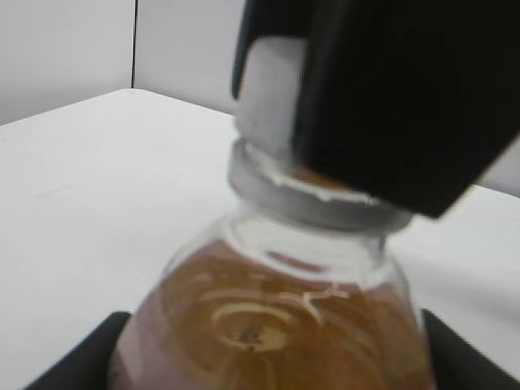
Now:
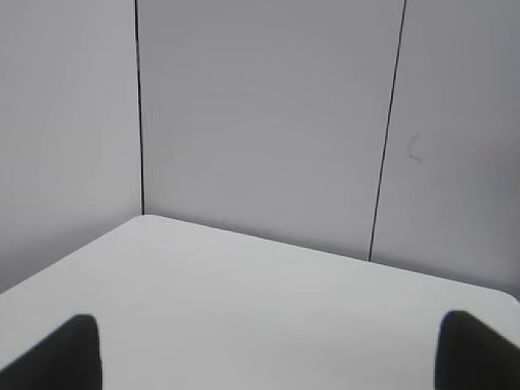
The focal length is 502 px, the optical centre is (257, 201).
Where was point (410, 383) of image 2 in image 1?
[421, 262]
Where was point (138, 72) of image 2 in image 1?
out of view
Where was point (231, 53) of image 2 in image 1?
out of view
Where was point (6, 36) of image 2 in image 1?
out of view
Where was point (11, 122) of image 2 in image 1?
out of view
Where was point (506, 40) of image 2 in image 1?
out of view
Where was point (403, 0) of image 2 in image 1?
out of view
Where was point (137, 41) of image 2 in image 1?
out of view
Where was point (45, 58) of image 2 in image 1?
out of view
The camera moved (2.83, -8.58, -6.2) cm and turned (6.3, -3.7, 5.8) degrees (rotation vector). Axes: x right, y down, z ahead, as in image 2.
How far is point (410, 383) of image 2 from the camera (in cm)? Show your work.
Same point in image 1: (421, 262)
Lens distortion: small
Corrected for the turn = (421, 262) rotated by (-6.3, 3.7, -5.8) degrees = (470, 302)
Shift in y = 302 - 383 = -81 px
Pixels from centre = 302 - 201 = 101 px
Depth = (focal length * move down - pixels from centre * move ahead) / shift = (502 * (-8.58) - 101 * (-6.2)) / (-81) = (-4307.16 - (-626.2)) / (-81) = -3680.96 / (-81) = 45.4 cm
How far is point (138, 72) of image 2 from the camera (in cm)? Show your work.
Same point in image 1: out of view, so can't triangulate
Depth by eye ≈ 72.3 cm
